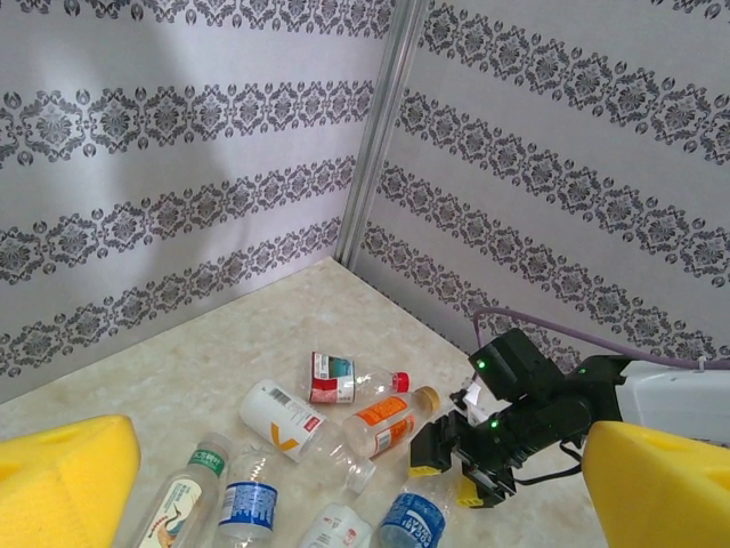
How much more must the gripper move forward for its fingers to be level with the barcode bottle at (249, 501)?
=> I'd say 9.9 inches.
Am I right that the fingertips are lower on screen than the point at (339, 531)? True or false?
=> False.
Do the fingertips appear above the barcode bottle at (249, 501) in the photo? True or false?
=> True.
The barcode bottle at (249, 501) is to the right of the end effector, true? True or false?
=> False.
